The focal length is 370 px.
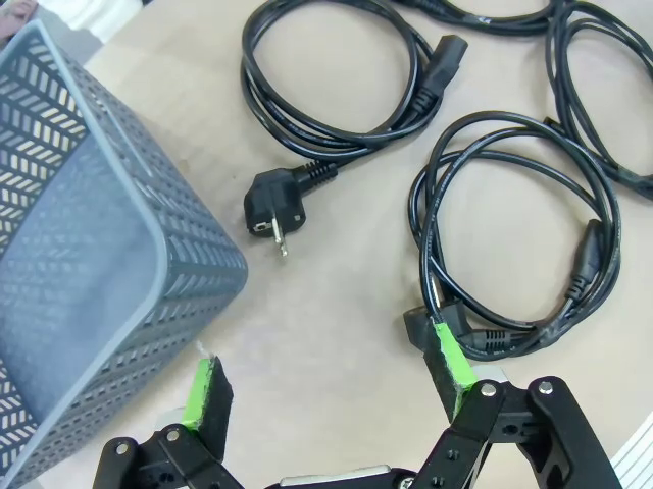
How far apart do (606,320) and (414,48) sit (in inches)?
9.63

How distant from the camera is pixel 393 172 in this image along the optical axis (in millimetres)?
242

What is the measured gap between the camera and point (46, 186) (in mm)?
270

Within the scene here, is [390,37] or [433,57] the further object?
[390,37]

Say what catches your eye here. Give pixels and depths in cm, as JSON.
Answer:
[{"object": "basket wall", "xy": [92, 255], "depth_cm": 26.0}, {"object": "coil", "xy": [520, 245], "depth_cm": 23.0}]

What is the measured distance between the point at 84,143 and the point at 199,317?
0.662ft

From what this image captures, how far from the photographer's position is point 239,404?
24.1 cm

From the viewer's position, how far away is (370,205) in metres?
0.242

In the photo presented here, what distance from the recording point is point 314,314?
0.789 feet

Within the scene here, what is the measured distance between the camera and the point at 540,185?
0.231 metres

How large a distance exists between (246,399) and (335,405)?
62 mm

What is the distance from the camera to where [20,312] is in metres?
0.266

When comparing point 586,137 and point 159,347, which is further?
point 586,137

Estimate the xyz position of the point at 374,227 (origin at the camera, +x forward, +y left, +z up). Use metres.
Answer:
(0.241, -0.031, 0.015)

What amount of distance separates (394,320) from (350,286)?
3.6 centimetres

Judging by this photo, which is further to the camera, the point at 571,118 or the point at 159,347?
the point at 571,118

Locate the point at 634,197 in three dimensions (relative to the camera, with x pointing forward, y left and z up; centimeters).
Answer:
(22.1, -24.6, 4.2)

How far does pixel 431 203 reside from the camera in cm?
22.4
